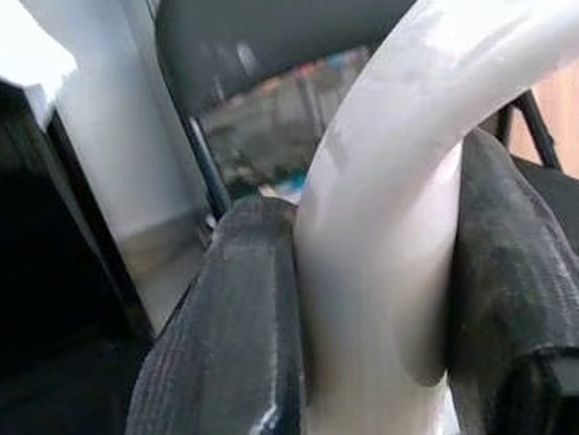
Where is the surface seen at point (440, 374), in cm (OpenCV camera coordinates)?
(2.0, 2.0, 8.2)

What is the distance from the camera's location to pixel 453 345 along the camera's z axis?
3.02 inches

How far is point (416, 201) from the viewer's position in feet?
0.214

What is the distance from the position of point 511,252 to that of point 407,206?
1.2 centimetres

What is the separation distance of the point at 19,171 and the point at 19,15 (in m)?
0.244

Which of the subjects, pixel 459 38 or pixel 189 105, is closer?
pixel 459 38

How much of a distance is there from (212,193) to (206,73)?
5.28 inches

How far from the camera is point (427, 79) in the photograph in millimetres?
60

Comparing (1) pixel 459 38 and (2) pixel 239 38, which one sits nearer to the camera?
(1) pixel 459 38

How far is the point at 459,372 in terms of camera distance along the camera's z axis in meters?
0.074

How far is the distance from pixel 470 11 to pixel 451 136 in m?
0.012

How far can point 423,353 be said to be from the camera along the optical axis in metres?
0.078

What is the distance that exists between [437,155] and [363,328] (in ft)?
0.076

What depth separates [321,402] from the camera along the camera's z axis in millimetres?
86

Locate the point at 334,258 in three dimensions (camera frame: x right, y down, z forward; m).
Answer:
(0.005, 0.005, 0.071)

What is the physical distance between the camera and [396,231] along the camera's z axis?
0.067 meters

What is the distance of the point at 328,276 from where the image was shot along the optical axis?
0.237 feet

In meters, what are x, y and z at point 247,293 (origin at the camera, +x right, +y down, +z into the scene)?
(-0.004, 0.008, 0.065)

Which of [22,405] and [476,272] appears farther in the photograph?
[22,405]

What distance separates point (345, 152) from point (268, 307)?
0.018 m

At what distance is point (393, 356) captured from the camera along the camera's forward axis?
7.7 centimetres
